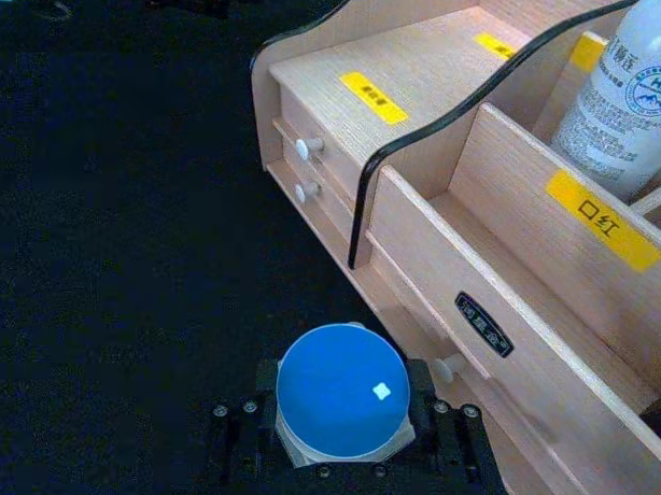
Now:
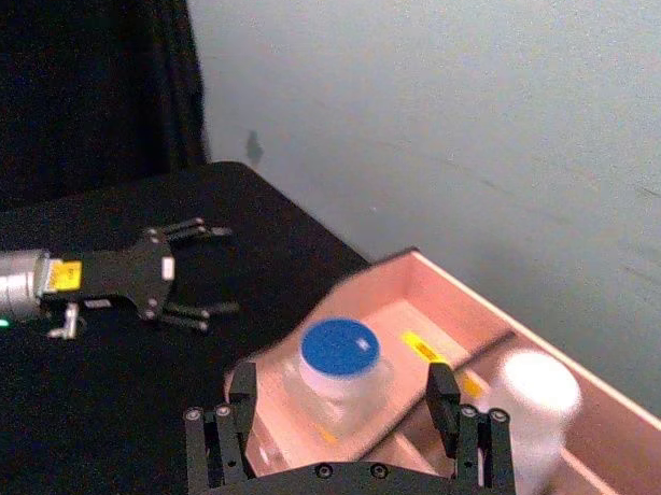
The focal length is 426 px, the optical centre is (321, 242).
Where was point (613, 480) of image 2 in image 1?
out of view
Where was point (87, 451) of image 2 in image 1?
[96, 169]
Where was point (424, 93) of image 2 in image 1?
out of view
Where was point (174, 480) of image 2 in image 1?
[197, 198]
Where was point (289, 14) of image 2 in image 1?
out of view
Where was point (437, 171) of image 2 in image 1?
out of view
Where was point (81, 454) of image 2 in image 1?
[89, 171]
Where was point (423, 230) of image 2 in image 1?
out of view
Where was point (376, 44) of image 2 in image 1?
out of view
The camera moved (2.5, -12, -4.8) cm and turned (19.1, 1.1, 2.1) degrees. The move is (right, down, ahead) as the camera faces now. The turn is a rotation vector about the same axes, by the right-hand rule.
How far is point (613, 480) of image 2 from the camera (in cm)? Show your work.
Same point in image 1: out of view, so can't triangulate
Depth ≈ 27.1 cm
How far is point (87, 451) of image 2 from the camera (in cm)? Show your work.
Same point in image 1: (96, 169)
Lens distortion: small
Corrected for the turn = (96, 169) rotated by (-19.1, -1.1, -2.1) degrees = (85, 321)
Parallax in y = 321 - 451 = -130 px
Pixels from centre = 321 - 242 = 79 px
Depth = (focal length × move down - pixels from centre × move ahead) / parallax = (426 × (-12) - 79 × (-4.8)) / (-130) = (-5112 - (-379.2)) / (-130) = -4732.8 / (-130) = 36.4 cm
